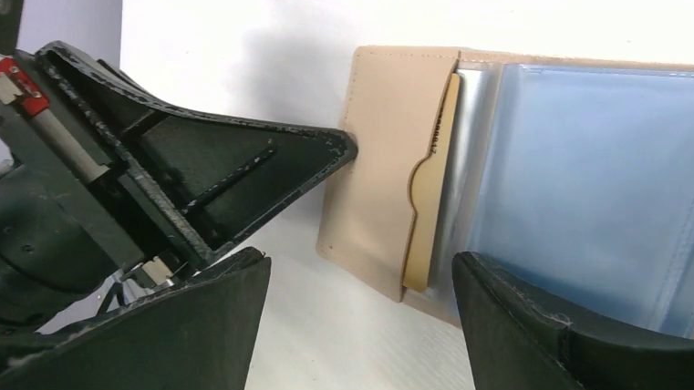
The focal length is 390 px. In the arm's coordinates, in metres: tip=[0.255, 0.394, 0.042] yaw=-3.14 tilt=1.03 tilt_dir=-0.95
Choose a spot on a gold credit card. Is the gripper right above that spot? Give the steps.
Gold credit card: pixel (430, 170)
Spot straight below the gripper: (407, 250)
Error right in the picture ≈ 0.009 m
Error up in the picture ≈ 0.034 m
Picture right, in the arm's axes = (cos(yaw), sin(yaw)) = (cos(-3.14), sin(-3.14)) = (-1.000, -0.002)
Picture up, in the arm's axes = (-sin(yaw), cos(yaw)) = (0.002, -1.000)
Move = error right * picture right + error up * picture up = 0.009 * (-1.000, -0.002) + 0.034 * (0.002, -1.000) = (-0.009, -0.034) m
Goal = tip + move = (0.255, 0.394) + (-0.009, -0.034) = (0.246, 0.360) m
Distance to move = sqrt((-0.009)^2 + (-0.034)^2) = 0.035 m
Lined up (within 0.02 m)? 0.035 >= 0.02, so no
